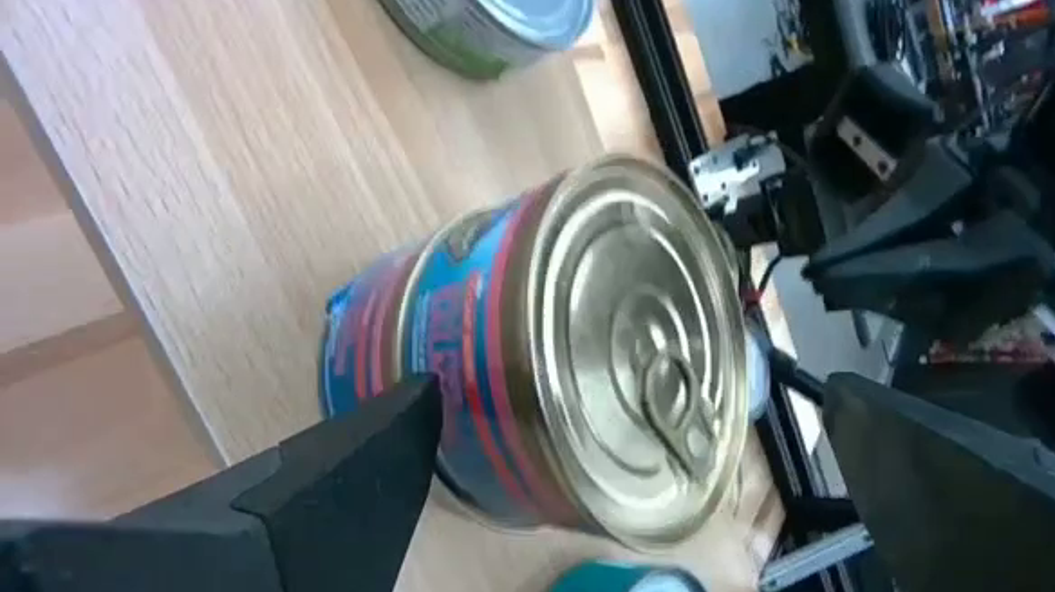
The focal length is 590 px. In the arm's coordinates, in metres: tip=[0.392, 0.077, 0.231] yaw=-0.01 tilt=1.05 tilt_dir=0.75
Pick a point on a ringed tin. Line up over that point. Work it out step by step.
Ringed tin: pixel (560, 304)
Going straight down, the gripper lands at: (608, 398)
Error right in the image ≈ -0.014 m
Error up in the image ≈ 0.016 m
Image right, in the arm's axes = (cos(yaw), sin(yaw)) = (cos(-0.01), sin(-0.01)) = (1.000, -0.010)
Image up, in the arm's axes = (-sin(yaw), cos(yaw)) = (0.010, 1.000)
Move = error right × image right + error up × image up = -0.014 × (1.000, -0.010) + 0.016 × (0.010, 1.000) = (-0.014, 0.016) m
New position = tip + move = (0.392, 0.077) + (-0.014, 0.016) = (0.378, 0.093) m
Distance to move = √((-0.014)² + 0.016²) = 0.021 m
Lined up before moving (within 0.02 m)? 0.021 ≥ 0.02, so no
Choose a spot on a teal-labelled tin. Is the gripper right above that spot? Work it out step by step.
Teal-labelled tin: pixel (604, 587)
Going straight down, the gripper lands at: (608, 398)
Error right in the image ≈ 0.079 m
Error up in the image ≈ -0.052 m
Image right, in the arm's axes = (cos(yaw), sin(yaw)) = (cos(-0.01), sin(-0.01)) = (1.000, -0.010)
Image up, in the arm's axes = (-sin(yaw), cos(yaw)) = (0.010, 1.000)
Move = error right × image right + error up × image up = 0.079 × (1.000, -0.010) + (-0.052) × (0.010, 1.000) = (0.078, -0.053) m
New position = tip + move = (0.392, 0.077) + (0.078, -0.053) = (0.470, 0.024) m
Distance to move = √(0.078² + (-0.053)²) = 0.094 m
Lined up (within 0.02 m)? 0.094 ≥ 0.02, so no
